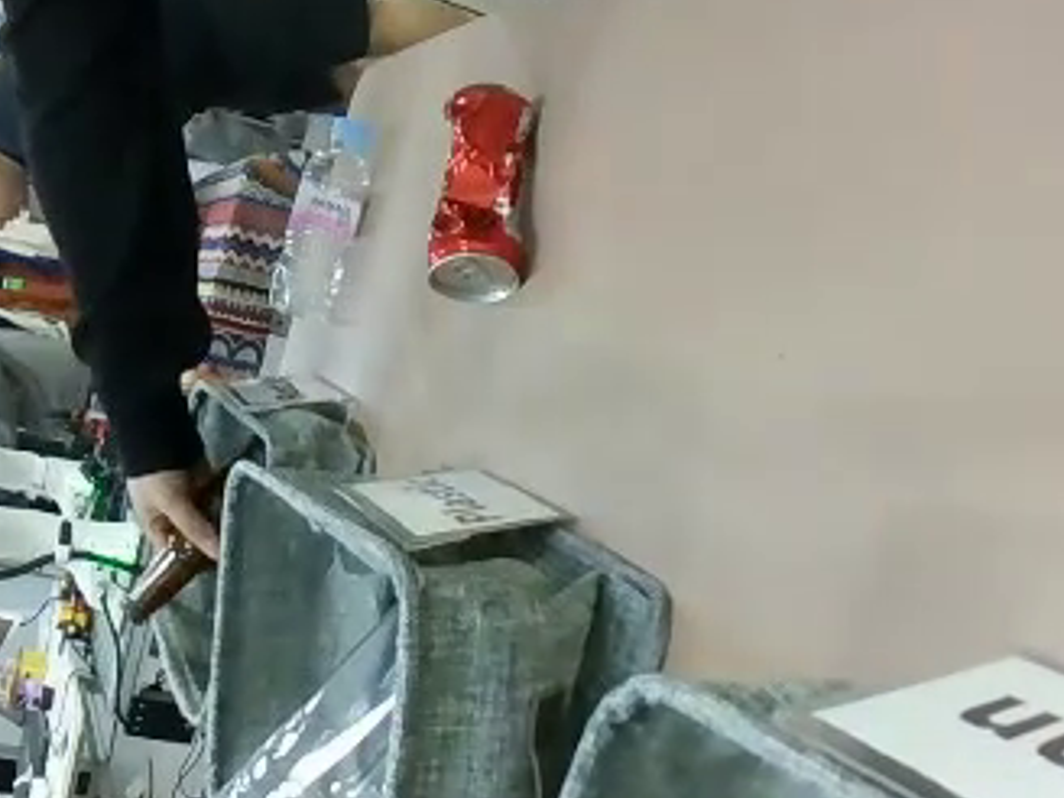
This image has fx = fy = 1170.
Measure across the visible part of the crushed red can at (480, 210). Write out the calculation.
Actual size ≈ 12.6 cm
Edge pixels: (476, 300), (486, 86)
Apparent size = sqrt((486 - 476)^2 + (300 - 86)^2) = 214 px
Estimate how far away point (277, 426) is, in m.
0.798
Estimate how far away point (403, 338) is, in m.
0.803
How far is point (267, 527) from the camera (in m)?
0.691
